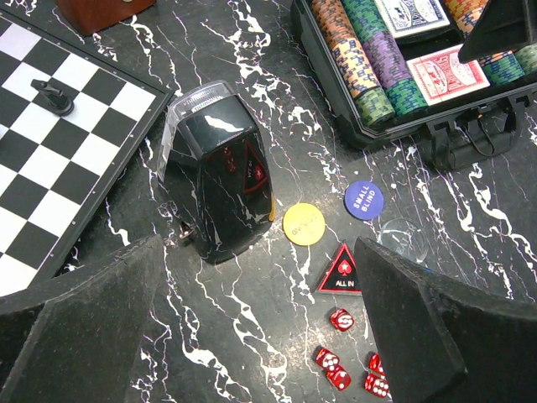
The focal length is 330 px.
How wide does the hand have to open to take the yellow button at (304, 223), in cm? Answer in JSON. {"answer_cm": 4.9}
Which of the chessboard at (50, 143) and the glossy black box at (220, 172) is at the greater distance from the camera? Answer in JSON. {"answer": "chessboard"}
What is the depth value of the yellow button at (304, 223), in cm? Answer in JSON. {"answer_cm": 37.0}
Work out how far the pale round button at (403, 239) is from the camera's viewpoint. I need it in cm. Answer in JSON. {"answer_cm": 37.8}
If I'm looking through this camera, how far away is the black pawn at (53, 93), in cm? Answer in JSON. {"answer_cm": 31.6}
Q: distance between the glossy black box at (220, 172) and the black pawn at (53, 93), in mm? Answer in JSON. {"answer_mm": 234}
